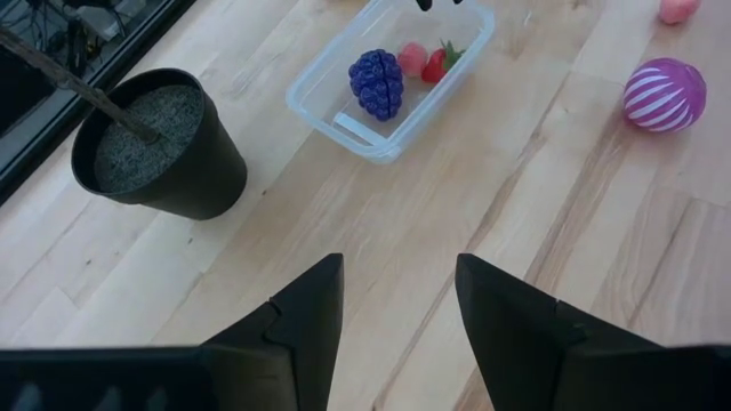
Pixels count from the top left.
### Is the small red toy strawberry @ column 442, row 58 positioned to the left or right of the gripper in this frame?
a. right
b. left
a.

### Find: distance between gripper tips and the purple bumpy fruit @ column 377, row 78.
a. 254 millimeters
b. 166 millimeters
a.

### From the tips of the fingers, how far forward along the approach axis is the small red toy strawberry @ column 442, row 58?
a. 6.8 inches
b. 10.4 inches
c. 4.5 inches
b.

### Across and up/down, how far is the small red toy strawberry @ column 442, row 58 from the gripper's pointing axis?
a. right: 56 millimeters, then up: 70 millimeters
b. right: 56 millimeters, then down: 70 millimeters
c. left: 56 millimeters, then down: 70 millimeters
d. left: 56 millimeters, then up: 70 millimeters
a.

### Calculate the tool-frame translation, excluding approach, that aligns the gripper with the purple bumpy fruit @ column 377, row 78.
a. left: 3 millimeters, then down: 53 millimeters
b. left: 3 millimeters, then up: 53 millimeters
b.

